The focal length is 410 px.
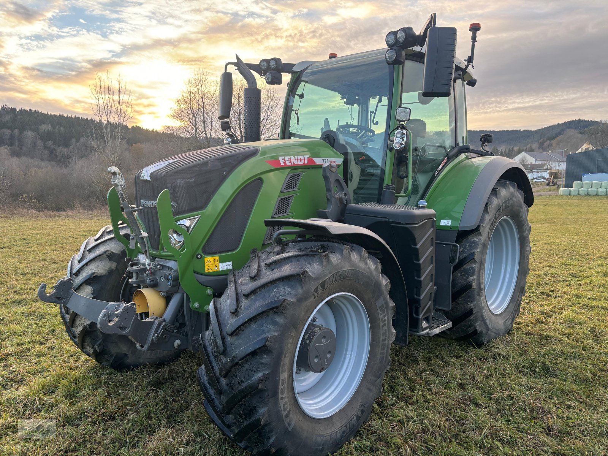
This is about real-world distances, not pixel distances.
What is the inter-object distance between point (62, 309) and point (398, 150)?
288 centimetres

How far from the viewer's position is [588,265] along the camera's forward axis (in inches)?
277

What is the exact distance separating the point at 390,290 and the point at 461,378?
38.3 inches

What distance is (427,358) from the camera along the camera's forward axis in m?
3.47

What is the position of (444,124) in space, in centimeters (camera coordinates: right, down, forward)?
(138, -102, 402)

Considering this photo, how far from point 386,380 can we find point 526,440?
0.96 metres

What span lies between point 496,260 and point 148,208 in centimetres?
347

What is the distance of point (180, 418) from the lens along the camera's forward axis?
2.61 meters

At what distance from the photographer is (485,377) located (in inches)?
125

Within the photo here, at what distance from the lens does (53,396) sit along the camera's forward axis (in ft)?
9.54

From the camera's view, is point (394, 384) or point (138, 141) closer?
point (394, 384)

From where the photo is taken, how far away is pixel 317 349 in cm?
226

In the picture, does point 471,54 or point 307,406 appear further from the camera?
point 471,54

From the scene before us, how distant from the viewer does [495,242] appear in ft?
14.1

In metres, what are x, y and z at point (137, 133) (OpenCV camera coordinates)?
(-15.91, -9.01, 39.06)

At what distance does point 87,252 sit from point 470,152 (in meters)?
3.81

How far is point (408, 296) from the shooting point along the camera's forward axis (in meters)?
2.95

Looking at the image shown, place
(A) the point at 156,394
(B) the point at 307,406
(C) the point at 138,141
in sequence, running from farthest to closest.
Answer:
1. (C) the point at 138,141
2. (A) the point at 156,394
3. (B) the point at 307,406

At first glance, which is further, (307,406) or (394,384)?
(394,384)

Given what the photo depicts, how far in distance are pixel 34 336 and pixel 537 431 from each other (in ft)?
14.3

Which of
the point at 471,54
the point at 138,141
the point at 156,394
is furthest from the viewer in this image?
the point at 138,141

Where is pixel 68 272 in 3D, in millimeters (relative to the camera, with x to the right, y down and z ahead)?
(-1862, 353, 3232)

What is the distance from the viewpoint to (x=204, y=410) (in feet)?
8.77
